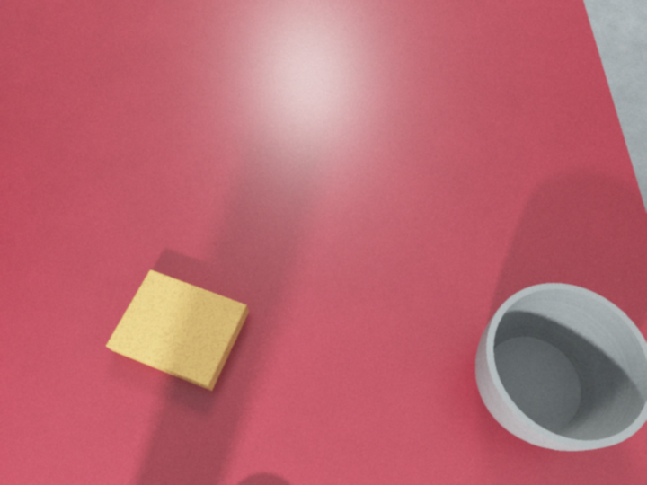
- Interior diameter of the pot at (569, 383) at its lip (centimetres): 9.7
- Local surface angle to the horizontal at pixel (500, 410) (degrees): 87
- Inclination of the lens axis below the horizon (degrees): 63
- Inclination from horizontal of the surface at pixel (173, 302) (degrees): 0
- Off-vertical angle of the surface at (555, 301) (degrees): 4
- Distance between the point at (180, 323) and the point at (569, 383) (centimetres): 30.1
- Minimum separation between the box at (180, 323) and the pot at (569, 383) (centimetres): 17.7
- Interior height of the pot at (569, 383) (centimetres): 6.9
